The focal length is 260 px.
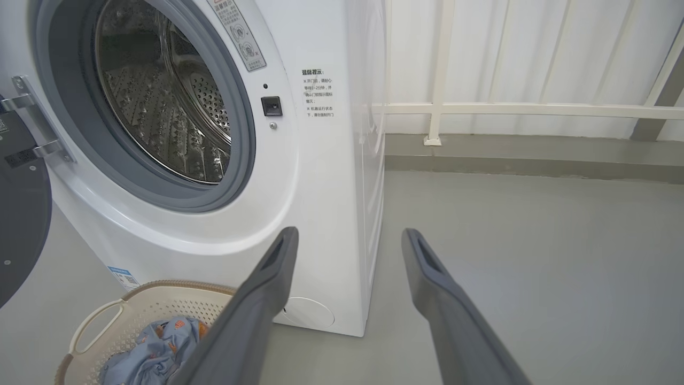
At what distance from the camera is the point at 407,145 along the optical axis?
1120 millimetres

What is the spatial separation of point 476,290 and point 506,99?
0.788m

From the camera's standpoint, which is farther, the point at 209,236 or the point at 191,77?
the point at 191,77

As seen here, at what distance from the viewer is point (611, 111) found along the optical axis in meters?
0.899

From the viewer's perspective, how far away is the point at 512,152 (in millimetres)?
1011

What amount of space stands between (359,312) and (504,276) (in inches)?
15.31

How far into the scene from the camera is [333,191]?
1.056ft

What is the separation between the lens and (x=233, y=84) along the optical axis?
0.291 m

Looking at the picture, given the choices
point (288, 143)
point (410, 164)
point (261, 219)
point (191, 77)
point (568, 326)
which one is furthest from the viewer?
point (410, 164)

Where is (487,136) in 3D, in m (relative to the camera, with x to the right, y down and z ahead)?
(0.646, -0.243, 1.158)

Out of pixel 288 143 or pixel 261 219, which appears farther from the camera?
pixel 261 219

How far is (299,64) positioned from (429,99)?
93.8 cm

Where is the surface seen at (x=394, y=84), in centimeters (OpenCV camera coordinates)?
(21.6, -43.1, 106.7)

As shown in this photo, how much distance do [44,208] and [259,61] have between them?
0.424 metres

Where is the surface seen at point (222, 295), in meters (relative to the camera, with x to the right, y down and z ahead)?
(-0.223, 0.197, 0.495)

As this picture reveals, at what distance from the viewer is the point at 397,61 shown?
3.342ft

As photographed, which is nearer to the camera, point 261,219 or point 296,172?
point 296,172

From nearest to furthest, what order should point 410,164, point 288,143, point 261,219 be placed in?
1. point 288,143
2. point 261,219
3. point 410,164

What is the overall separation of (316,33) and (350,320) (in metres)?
0.436

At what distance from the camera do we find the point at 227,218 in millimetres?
421

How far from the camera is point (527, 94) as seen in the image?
0.977 m

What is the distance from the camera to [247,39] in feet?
0.859

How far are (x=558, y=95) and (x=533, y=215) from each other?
1.668 ft
